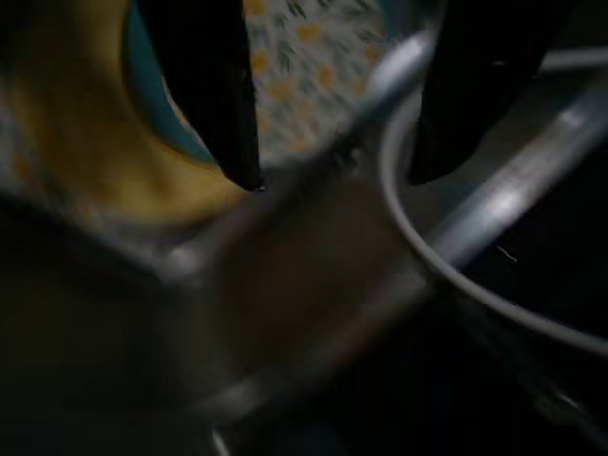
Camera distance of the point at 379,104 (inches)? 14.8 in.
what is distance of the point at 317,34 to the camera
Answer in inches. 11.5 in, roughly.
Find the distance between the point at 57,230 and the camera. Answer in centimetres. Maybe 29.8 cm.
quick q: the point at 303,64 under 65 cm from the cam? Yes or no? Yes
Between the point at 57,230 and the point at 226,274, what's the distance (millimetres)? Around 152 mm, point to point.
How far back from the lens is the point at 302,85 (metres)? The point at 302,85 sits about 0.310 m away.
